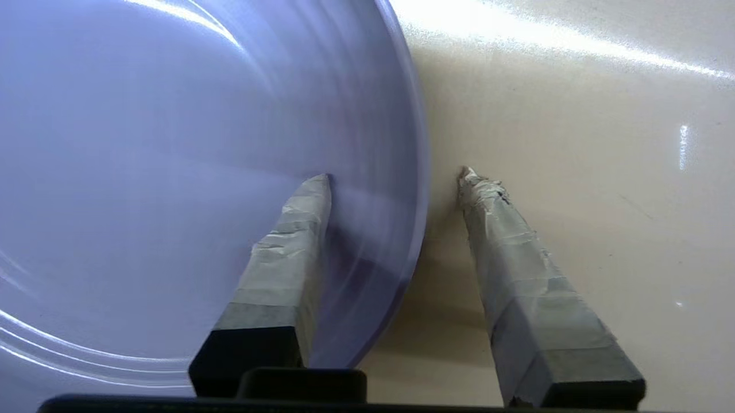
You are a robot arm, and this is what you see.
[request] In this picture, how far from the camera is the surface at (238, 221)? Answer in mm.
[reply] 177 millimetres
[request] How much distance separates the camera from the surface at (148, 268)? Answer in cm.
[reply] 16.9 centimetres
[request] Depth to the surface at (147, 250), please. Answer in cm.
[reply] 16.8 centimetres
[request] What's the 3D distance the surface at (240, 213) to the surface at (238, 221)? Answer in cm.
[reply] 0.4 centimetres
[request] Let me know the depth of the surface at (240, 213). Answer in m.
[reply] 0.179 metres
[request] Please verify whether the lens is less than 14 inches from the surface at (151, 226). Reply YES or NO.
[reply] YES
